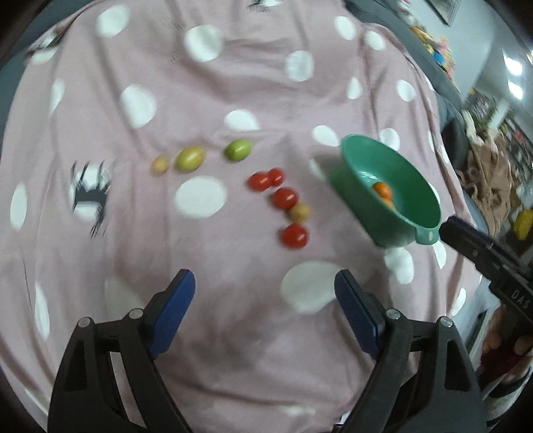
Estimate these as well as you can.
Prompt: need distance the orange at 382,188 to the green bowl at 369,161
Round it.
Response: roughly 8cm

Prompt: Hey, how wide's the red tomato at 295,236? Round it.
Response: Best guess: 3cm.

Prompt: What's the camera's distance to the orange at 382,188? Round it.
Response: Looks like 30cm.

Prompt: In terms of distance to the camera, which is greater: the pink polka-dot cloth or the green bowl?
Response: It's the green bowl.

